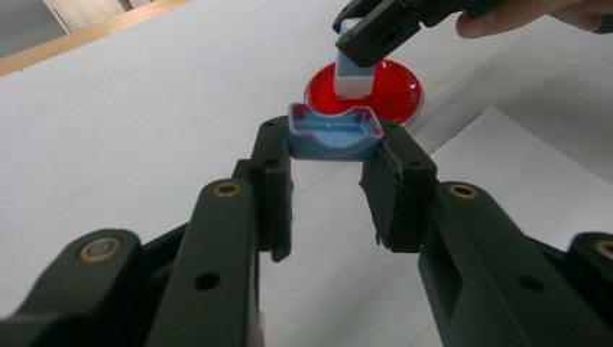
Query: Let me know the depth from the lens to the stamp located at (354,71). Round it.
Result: approx. 19 centimetres
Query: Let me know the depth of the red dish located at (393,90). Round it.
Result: approx. 21 centimetres
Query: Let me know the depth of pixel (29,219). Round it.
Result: approx. 19 centimetres
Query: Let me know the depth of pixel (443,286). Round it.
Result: approx. 7 centimetres
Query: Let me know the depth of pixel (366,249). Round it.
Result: approx. 16 centimetres
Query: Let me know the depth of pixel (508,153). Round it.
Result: approx. 18 centimetres
